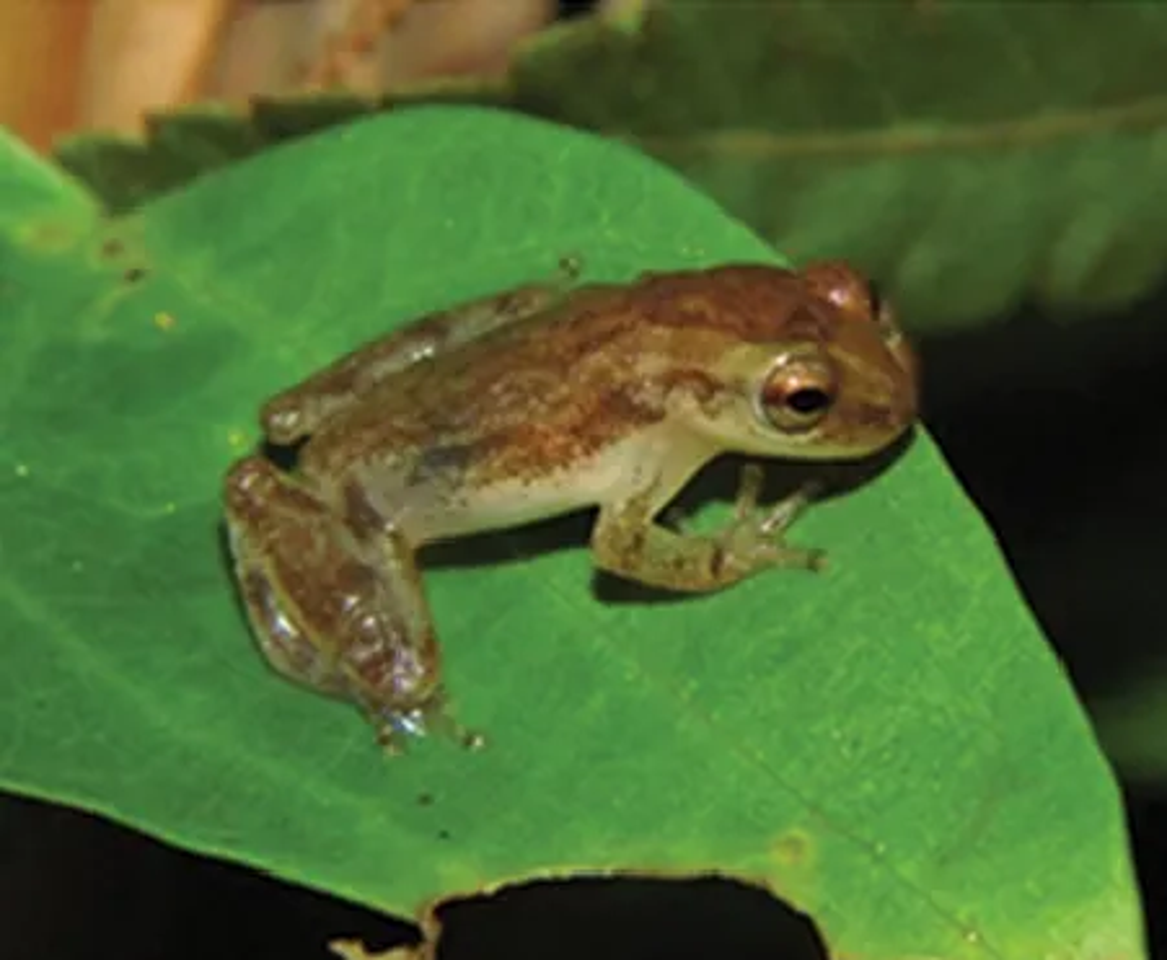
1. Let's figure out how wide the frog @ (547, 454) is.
Around 9 mm.
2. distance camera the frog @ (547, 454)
Around 116 mm.
